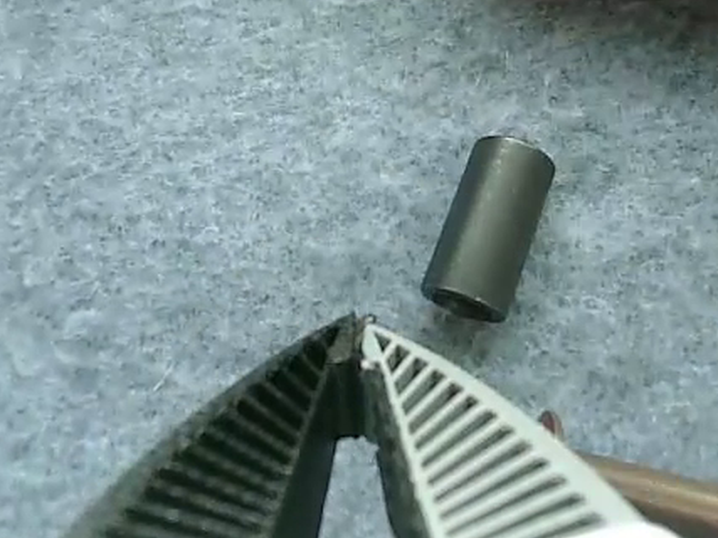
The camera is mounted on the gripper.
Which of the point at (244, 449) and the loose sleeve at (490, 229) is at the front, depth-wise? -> The point at (244, 449)
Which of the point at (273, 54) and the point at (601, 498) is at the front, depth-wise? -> The point at (601, 498)
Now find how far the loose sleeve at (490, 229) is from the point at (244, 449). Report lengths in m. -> 0.068 m
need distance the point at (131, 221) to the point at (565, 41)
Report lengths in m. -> 0.104 m
